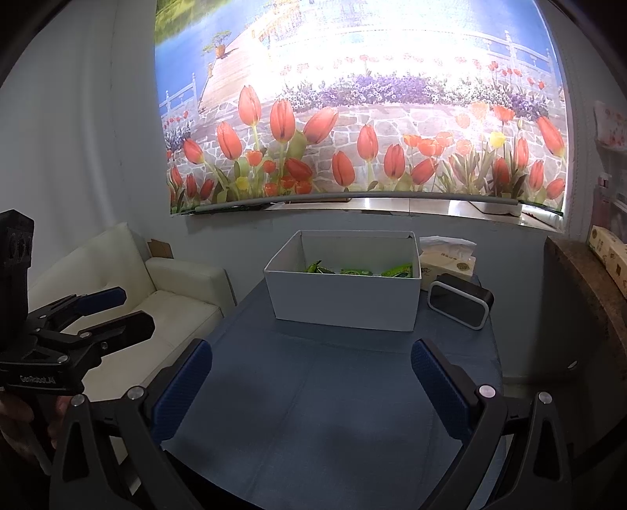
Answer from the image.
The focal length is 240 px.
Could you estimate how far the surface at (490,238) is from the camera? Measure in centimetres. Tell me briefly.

Estimated at 54.3 cm.

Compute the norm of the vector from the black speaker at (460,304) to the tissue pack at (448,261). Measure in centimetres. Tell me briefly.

Approximately 11.1 cm.

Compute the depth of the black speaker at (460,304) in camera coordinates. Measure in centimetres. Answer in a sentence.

The depth is 39.3 cm.

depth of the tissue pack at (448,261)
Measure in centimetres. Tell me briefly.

Roughly 46.2 cm from the viewpoint.

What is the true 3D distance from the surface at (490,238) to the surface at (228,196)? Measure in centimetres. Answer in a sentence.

I'd say 84.6 cm.

